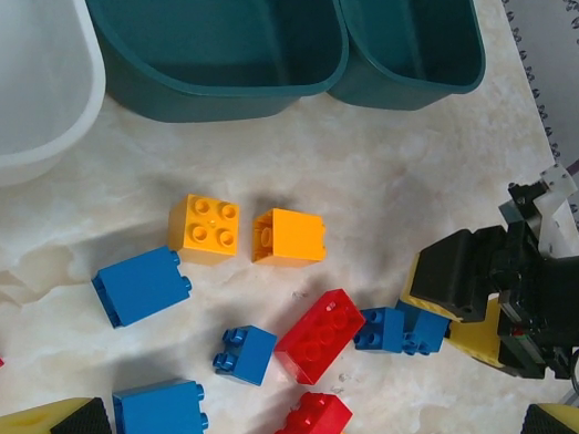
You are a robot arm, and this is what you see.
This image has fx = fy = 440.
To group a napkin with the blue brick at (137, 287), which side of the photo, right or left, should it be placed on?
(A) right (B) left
B
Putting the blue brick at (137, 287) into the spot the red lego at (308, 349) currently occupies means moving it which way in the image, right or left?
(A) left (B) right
B
